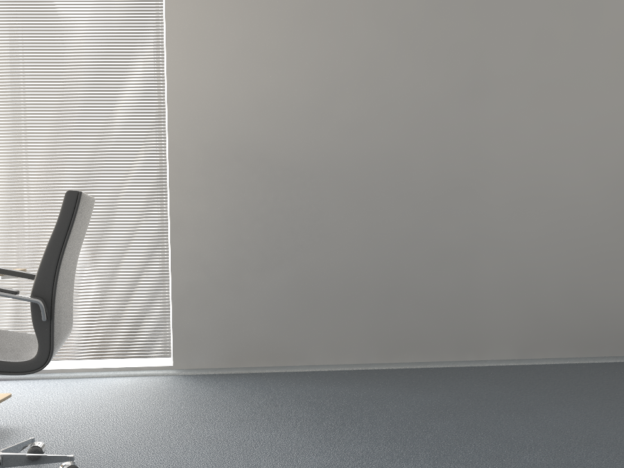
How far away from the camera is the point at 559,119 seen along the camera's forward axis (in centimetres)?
360

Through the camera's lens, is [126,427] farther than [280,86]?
No

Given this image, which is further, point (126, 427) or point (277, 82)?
point (277, 82)

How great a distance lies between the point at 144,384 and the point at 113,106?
172 cm

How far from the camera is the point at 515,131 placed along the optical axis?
359 cm

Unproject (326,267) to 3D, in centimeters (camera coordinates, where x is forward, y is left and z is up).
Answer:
(357, -9, -21)

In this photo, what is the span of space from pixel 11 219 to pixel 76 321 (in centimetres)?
75

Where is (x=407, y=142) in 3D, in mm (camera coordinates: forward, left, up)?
(3570, -603, 573)

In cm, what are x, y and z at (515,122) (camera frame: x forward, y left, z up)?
(359, -129, 70)

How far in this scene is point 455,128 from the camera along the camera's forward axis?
11.7 feet

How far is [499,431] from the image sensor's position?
2481 mm

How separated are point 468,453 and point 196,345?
73.7 inches

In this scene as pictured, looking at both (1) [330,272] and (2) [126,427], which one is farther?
(1) [330,272]

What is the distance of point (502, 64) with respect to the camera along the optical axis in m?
3.58

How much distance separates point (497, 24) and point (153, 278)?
8.83ft

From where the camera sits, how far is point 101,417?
9.07 feet

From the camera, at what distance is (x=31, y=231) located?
357cm

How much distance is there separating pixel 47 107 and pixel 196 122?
942mm

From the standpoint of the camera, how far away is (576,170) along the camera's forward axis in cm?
361

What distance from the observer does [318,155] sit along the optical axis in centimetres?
355

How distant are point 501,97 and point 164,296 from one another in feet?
8.11
